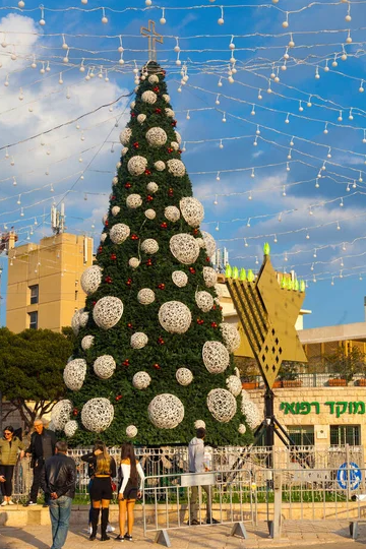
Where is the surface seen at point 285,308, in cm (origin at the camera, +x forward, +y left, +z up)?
(2170, -284, -95)

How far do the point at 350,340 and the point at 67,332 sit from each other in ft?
54.7

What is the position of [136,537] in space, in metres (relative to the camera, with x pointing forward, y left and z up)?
(12.33, 0.73, -4.17)

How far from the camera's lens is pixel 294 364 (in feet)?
119

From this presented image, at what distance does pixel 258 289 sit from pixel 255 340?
4.52 ft

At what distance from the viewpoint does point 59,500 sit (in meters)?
10.3

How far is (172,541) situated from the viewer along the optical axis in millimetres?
11796

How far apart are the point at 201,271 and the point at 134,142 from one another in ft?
11.2

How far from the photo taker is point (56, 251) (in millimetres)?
66183

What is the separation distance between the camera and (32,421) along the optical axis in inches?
1669

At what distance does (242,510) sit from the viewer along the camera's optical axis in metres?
14.2

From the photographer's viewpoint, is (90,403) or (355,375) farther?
(355,375)

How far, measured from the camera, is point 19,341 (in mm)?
40866

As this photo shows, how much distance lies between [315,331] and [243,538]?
126 ft

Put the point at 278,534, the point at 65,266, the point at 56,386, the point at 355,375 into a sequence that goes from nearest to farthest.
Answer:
the point at 278,534, the point at 355,375, the point at 56,386, the point at 65,266

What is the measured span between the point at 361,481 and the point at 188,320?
487 centimetres

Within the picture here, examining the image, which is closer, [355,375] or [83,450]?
[83,450]

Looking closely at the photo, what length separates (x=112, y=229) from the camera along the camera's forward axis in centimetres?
1764

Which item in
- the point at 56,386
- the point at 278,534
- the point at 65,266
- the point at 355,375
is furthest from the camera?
the point at 65,266

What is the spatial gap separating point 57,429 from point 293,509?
5405 millimetres

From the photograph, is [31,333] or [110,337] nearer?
[110,337]

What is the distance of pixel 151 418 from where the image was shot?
1607 cm

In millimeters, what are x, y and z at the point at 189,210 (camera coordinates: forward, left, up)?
(17850, -151, 1450)
